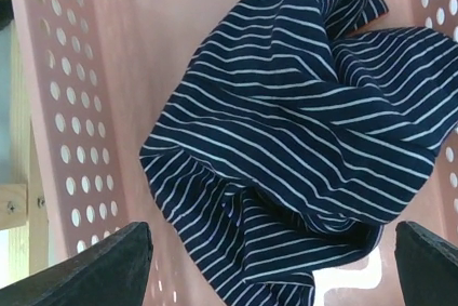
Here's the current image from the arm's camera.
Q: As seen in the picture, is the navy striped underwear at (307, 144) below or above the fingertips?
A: In the picture, the navy striped underwear at (307, 144) is above the fingertips.
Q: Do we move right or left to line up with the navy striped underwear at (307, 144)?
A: I'm going with right.
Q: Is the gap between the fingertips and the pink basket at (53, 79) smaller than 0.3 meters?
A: Yes
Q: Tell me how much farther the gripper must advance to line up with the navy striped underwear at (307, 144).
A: Something like 53 millimeters.
